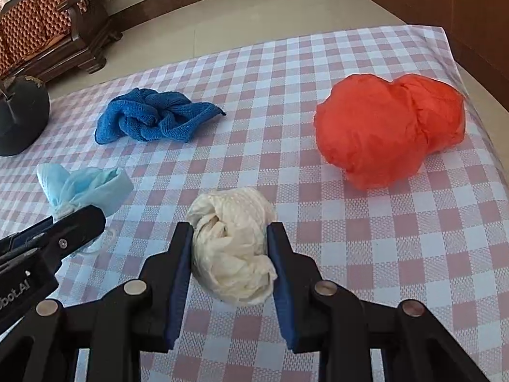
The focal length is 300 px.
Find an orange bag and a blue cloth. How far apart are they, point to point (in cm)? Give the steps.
Orange bag: pixel (375, 127), depth ≈ 14.2 cm
Blue cloth: pixel (142, 114), depth ≈ 25.1 cm
Difference in the image plane ≈ 15.4 cm
Depth difference = 25.1 - 14.2 = 10.9 cm
Distance = √(difference in the image plane² + depth difference²) = √(15.4² + 10.9²) = 18.9 cm
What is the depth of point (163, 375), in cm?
12.7
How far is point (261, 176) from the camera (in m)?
0.205
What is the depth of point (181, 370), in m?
0.128
